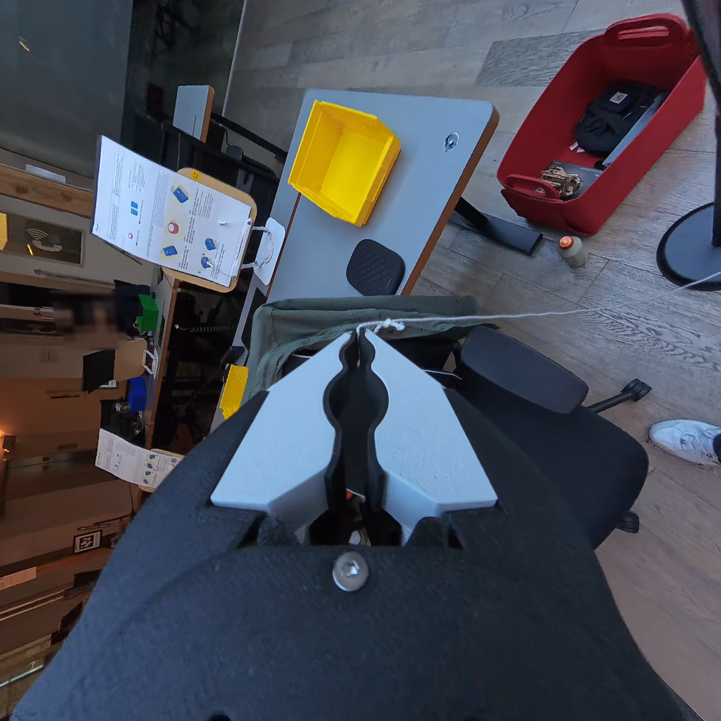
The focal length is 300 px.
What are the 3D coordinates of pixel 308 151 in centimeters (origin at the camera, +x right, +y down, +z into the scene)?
(-14.8, -58.9, 85.3)

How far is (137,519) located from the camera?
0.06m

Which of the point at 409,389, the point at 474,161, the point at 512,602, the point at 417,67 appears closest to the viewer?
the point at 512,602

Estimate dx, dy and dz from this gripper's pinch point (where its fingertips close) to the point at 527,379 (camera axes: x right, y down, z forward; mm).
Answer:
(315, 51, 416)

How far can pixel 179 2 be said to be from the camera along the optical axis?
3.83m

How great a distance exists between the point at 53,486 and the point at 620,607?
6.75 meters

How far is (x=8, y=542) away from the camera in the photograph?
3975 millimetres

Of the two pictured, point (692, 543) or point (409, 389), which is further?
point (692, 543)

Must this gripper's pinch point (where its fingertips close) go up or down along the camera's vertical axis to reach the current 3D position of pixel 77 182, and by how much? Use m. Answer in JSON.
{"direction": "up", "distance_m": 1.942}

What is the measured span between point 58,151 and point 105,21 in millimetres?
1279

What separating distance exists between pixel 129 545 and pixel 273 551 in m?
0.03

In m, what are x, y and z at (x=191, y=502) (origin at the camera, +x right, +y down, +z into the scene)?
(-0.036, 0.030, 0.065)

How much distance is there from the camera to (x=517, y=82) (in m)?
1.23

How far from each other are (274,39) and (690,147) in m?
3.44

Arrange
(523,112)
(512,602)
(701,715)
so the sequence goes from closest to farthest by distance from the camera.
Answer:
(512,602) < (701,715) < (523,112)

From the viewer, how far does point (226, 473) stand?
71 millimetres

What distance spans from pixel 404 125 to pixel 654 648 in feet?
5.30

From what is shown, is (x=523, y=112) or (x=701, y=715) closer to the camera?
(x=701, y=715)

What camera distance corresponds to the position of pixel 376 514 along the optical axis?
1.26m

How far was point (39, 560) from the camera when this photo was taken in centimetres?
414.2

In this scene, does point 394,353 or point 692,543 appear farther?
point 692,543

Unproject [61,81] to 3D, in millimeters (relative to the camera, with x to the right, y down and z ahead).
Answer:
(-2830, -2641, 2865)

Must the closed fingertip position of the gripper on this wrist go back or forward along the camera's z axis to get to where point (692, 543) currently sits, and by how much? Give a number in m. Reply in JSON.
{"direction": "forward", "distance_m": 0.702}

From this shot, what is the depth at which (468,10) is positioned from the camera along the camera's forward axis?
4.603 feet

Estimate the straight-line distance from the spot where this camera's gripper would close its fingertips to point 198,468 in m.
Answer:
0.10

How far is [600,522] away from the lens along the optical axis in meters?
0.63

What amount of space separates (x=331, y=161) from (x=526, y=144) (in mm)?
673
